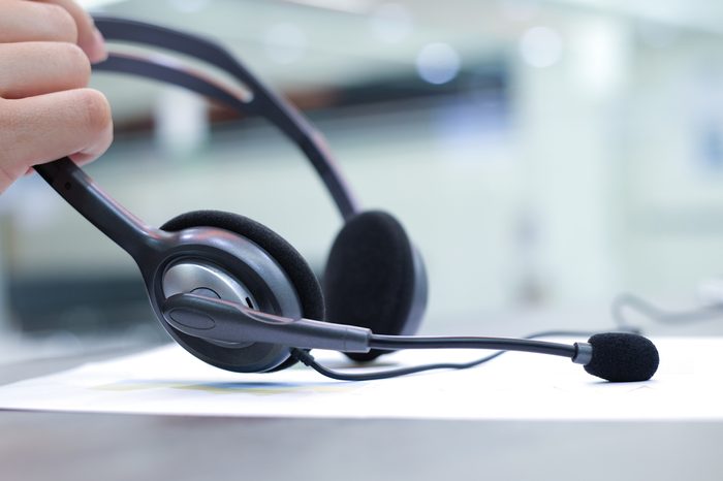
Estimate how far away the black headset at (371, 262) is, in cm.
69.4
